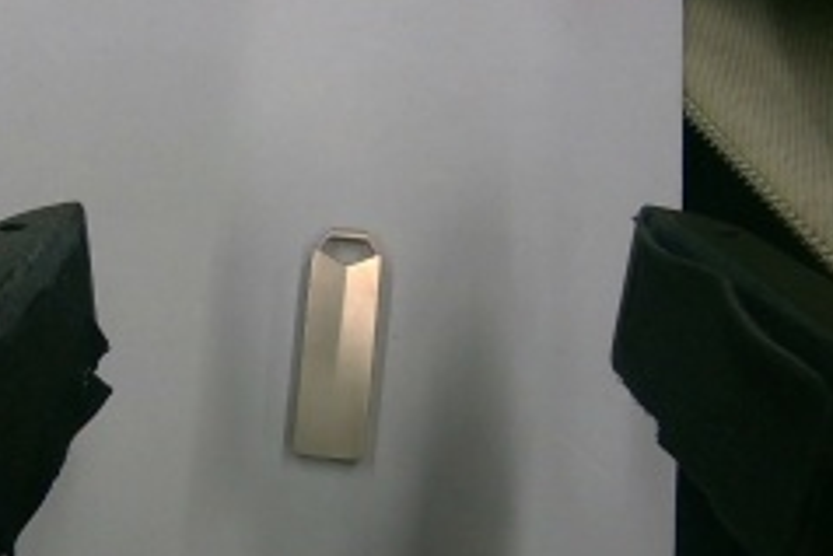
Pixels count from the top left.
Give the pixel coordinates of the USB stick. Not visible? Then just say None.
column 341, row 347
